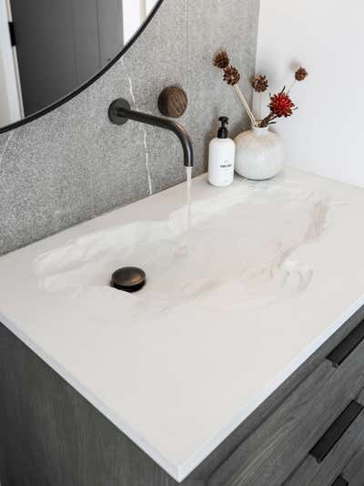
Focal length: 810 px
the sink drain vs the dried flower stem at (246, 105), which is further away
dried flower stem

Judging by the image, how wide do you think the speckled ceramic vase at (258, 154) is, in feet?
0.4

Estimate the actual length of the wall-mounted faucet. Use feet.
0.6

0.1 feet of clearance, enough for the soap dispenser?
No.

Measure the width of the sink drain from the image. Use feet.
0.2

what length is the soap dispenser
Use feet.
0.5

